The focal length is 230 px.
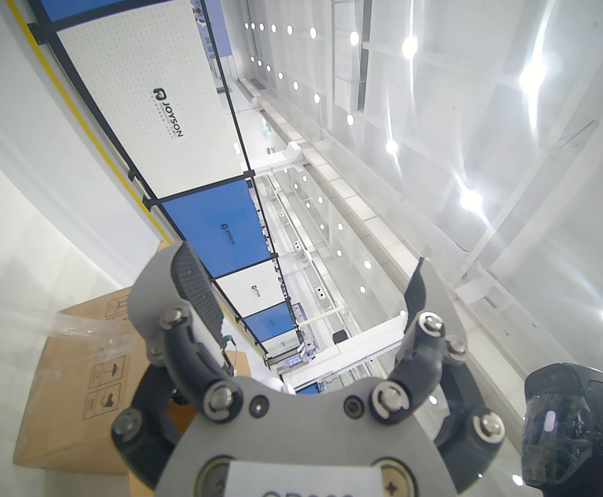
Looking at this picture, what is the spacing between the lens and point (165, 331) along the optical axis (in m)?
0.071

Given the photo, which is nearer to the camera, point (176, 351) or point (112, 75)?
point (176, 351)

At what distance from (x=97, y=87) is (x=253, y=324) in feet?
13.835

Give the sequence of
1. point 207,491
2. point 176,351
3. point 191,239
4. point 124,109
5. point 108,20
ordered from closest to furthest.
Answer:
point 207,491, point 176,351, point 108,20, point 124,109, point 191,239

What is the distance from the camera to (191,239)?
281.1 centimetres

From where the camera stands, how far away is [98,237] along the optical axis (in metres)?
1.426

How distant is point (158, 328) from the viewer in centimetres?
7.4

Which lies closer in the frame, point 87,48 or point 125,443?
point 125,443

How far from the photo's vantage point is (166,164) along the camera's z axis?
2.139 m

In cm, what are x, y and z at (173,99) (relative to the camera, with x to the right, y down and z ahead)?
(-113.6, -125.9, 182.6)

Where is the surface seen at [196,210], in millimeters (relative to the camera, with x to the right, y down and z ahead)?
(-1290, -440, 2574)

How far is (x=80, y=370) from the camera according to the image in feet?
0.937

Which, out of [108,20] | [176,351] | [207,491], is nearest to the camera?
[207,491]

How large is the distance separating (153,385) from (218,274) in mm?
3586

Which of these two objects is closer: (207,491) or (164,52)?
(207,491)

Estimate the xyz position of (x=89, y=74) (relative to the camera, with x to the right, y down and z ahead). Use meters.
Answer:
(-1.644, -1.305, 1.525)

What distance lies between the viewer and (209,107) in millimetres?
1959

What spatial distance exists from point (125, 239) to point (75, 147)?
0.714 metres

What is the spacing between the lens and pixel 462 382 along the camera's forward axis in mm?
72

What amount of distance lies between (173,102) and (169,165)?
1.883ft

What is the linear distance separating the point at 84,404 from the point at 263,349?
5.636 m

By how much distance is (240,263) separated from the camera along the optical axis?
3436mm

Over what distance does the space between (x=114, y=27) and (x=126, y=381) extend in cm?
236.5
